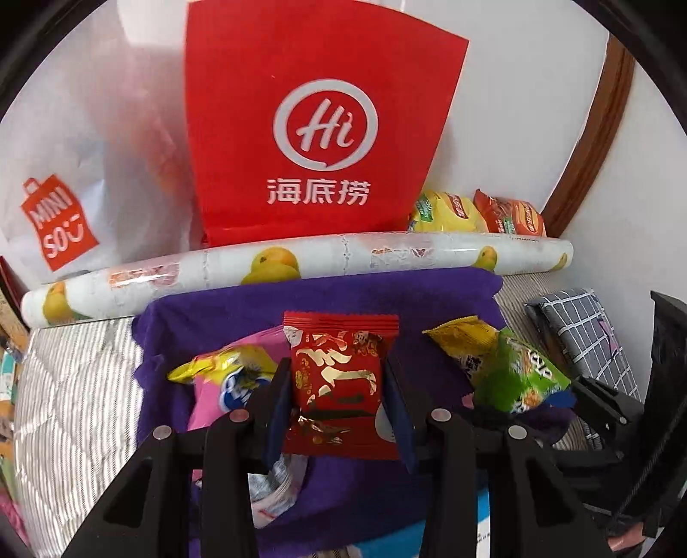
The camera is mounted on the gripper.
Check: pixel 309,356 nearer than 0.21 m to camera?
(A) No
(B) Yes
B
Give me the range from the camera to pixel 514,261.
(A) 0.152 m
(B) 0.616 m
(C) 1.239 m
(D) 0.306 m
D
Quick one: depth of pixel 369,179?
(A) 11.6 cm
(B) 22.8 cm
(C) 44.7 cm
B
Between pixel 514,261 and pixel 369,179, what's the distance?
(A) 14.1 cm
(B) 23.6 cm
B
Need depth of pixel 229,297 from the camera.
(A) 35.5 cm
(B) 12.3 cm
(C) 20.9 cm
C
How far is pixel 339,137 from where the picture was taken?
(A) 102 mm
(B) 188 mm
B
